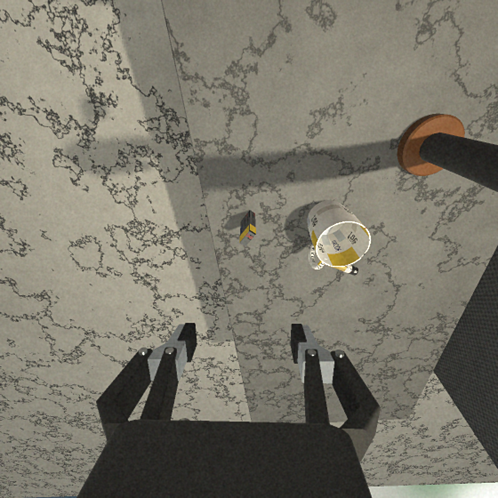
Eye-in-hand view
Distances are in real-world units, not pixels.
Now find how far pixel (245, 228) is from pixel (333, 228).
18.0 centimetres
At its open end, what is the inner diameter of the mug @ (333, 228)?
8.1 centimetres
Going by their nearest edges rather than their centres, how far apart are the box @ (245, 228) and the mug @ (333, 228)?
9.4 centimetres
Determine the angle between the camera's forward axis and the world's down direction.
33°
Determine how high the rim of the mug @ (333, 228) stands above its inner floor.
9.6 centimetres
